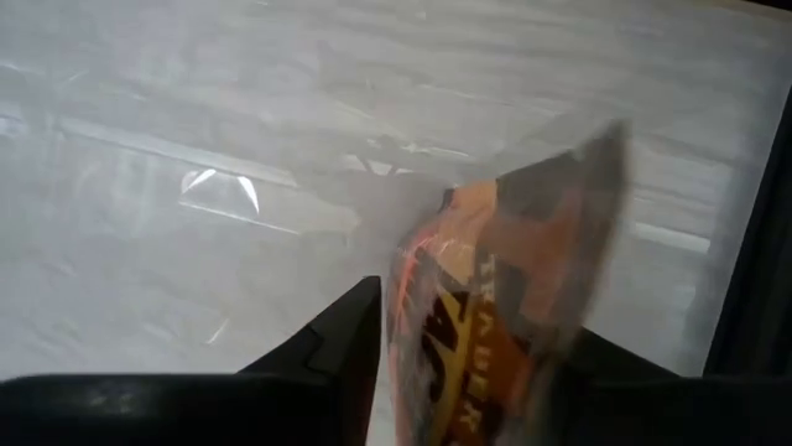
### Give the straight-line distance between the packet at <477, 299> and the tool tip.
Around 4.4 cm.

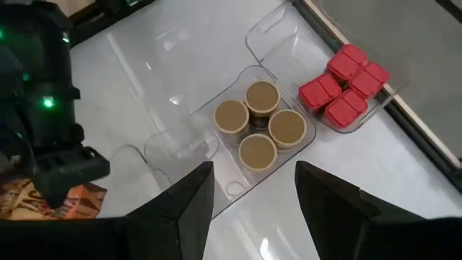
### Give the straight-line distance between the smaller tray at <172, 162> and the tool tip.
Around 40.4 cm.

